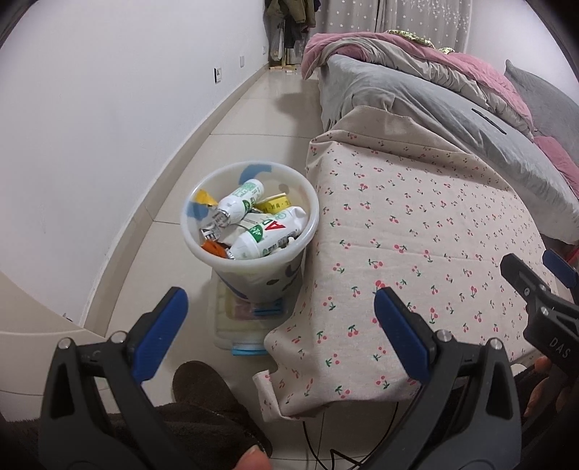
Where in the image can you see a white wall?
[91, 127]

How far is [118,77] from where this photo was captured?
36.8 cm

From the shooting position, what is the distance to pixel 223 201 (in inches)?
11.20

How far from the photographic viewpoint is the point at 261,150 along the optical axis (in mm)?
920

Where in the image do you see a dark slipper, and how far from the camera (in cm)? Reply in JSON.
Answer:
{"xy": [203, 383], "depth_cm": 32.3}

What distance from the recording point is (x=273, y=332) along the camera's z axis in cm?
28.0

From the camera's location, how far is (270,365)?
0.42 metres

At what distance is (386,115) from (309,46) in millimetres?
1011

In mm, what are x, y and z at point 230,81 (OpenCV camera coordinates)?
(-317, -926, 1164)

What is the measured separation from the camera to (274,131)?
1032 mm

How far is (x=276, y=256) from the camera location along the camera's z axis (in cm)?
24.0

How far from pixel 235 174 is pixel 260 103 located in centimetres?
118.9

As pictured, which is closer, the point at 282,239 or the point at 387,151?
the point at 282,239

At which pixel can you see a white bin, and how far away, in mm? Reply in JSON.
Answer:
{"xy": [306, 231], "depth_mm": 258}

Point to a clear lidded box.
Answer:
(239, 325)

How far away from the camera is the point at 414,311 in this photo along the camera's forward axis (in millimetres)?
191

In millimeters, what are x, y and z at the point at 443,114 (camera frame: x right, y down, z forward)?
(325, -228, 311)

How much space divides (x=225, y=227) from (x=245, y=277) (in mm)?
76

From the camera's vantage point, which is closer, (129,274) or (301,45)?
(129,274)

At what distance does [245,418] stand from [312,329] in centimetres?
27.9

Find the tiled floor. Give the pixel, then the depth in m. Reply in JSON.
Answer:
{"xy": [174, 203], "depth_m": 0.719}

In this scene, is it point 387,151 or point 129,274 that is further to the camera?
point 129,274
